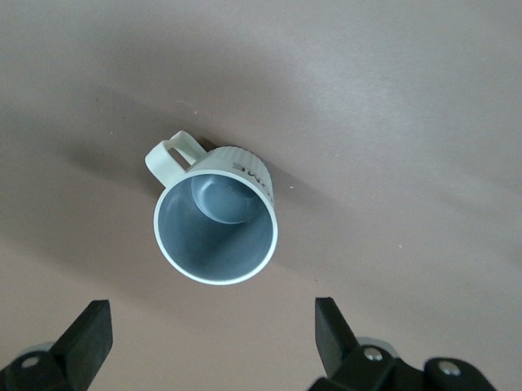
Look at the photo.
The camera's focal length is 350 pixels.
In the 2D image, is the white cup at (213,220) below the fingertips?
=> No.
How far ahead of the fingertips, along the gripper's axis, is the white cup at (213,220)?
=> About 16.3 centimeters along the axis.
